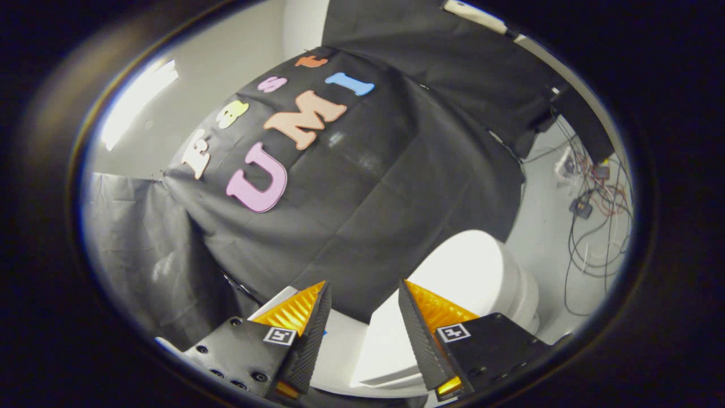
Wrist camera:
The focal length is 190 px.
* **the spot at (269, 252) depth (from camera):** 68.5 cm.
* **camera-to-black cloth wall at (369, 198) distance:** 73.3 cm.
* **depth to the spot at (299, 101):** 73.8 cm.
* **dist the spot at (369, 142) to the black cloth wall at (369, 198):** 28.6 cm.
